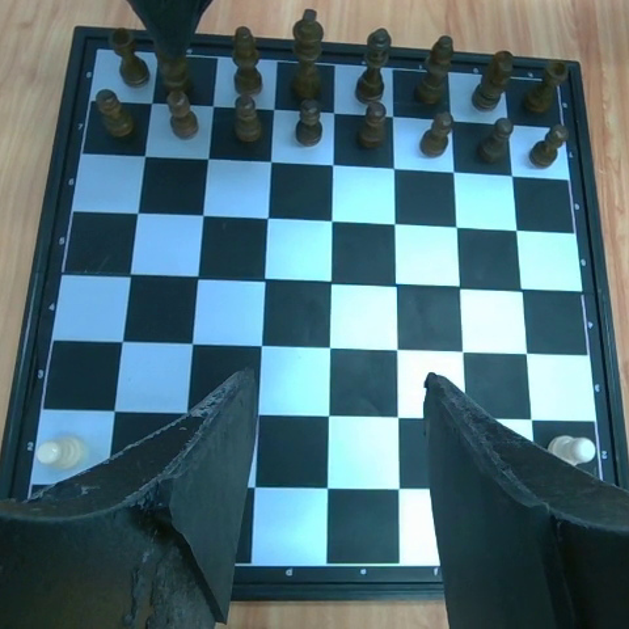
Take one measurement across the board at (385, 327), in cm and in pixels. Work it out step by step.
Actual size ≈ 31.3 cm
Opposite edges: (28, 304), (612, 342)
Size in pixels = √((612 − 28)² + (342 − 304)²) = 585 px
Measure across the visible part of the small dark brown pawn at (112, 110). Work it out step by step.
Actual size ≈ 2.6 cm
Opposite edges: (102, 91), (125, 135)
Size in pixels = √((125 − 102)² + (135 − 91)²) = 50 px
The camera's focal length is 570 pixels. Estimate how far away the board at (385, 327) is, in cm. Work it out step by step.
Distance = focal length × actual size / size in pixels = 570 × 31.3 / 585 = 30.5 cm
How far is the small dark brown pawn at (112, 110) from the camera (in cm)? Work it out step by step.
Distance = focal length × actual size / size in pixels = 570 × 2.6 / 50 = 29.6 cm
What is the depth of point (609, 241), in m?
0.355
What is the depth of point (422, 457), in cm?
28.8
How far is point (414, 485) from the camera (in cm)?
28.4
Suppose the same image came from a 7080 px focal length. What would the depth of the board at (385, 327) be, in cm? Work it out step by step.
Distance = focal length × actual size / size in pixels = 7080 × 31.3 / 585 = 378.8 cm
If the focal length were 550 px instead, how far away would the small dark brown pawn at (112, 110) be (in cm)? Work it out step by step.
Distance = focal length × actual size / size in pixels = 550 × 2.6 / 50 = 28.6 cm
